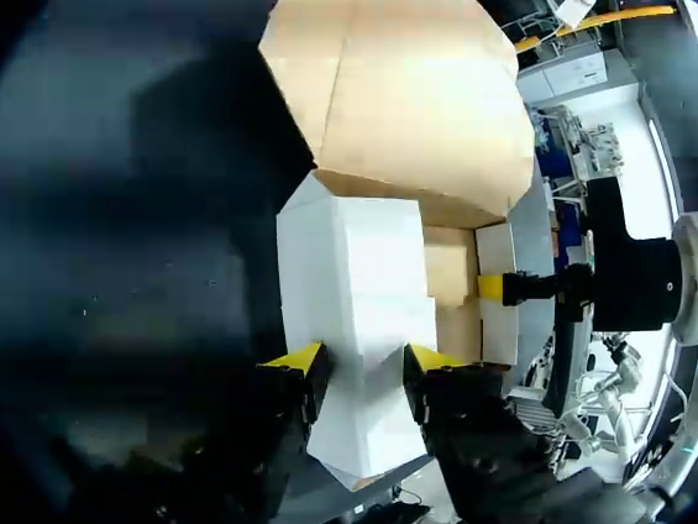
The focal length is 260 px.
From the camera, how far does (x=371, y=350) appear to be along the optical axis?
10.0 cm

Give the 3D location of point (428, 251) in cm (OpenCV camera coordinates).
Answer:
(5.8, -0.8, 18.6)

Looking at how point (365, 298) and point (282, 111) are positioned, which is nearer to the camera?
point (365, 298)

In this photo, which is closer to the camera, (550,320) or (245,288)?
(245,288)

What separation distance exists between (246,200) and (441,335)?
0.165 m

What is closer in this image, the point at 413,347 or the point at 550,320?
the point at 413,347

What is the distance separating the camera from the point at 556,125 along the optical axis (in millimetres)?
2772

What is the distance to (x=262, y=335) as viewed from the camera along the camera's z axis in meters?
0.117

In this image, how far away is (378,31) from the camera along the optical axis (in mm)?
85

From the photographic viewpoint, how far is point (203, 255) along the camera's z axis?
0.340 ft

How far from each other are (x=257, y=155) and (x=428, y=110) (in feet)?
0.298

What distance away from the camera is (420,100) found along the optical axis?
0.110m

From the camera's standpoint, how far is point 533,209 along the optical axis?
1.285 feet

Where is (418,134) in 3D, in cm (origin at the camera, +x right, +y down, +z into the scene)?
(3.4, -6.4, 11.6)

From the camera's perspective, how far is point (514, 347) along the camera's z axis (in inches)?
7.56

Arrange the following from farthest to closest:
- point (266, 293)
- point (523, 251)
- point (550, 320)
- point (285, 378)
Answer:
point (550, 320) > point (523, 251) > point (266, 293) > point (285, 378)

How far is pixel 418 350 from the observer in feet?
0.321

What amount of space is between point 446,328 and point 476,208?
0.315 ft

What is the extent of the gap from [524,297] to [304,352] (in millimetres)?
181

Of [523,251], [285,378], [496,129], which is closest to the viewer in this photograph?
[285,378]

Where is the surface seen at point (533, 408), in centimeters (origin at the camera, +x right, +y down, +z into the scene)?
(124.1, 104.4, 125.6)

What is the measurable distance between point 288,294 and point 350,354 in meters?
0.042

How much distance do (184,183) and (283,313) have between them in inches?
3.08
